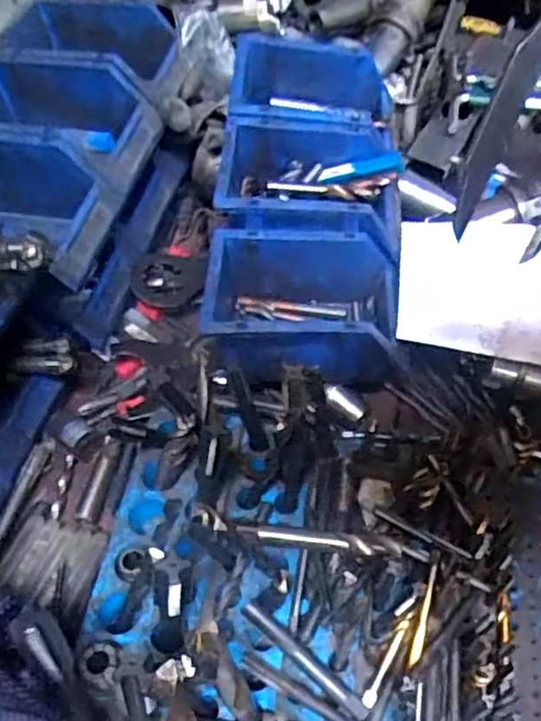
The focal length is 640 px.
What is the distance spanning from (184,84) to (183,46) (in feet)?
0.179

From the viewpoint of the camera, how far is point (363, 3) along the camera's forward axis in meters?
0.715

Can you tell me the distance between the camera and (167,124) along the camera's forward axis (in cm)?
60.5

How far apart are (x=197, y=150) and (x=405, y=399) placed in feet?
1.028

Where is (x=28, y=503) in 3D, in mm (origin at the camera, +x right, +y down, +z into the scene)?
(-171, 106, 476)

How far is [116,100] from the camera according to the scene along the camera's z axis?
0.594 metres

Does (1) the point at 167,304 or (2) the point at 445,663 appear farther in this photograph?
(1) the point at 167,304

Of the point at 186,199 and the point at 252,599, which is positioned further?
the point at 186,199

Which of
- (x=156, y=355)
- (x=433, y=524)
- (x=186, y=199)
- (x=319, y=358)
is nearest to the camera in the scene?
(x=433, y=524)

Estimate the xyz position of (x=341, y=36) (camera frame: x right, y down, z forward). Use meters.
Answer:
(0.082, -0.342, 0.724)

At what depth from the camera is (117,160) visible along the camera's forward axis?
0.551m

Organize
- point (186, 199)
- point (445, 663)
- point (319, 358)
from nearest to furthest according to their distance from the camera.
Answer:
point (445, 663) < point (319, 358) < point (186, 199)

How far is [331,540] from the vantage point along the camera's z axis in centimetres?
38.0

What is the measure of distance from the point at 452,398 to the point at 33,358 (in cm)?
32.4

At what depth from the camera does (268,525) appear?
1.289ft

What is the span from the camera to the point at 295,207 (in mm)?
501

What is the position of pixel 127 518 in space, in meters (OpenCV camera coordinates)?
(-0.089, 0.104, 0.413)

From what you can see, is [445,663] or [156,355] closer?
[445,663]

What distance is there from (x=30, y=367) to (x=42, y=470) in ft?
0.251

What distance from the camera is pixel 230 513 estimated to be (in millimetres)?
415

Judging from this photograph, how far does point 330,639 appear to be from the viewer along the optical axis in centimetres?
36.9

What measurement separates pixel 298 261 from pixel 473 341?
0.506ft

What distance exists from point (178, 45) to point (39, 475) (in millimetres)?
414
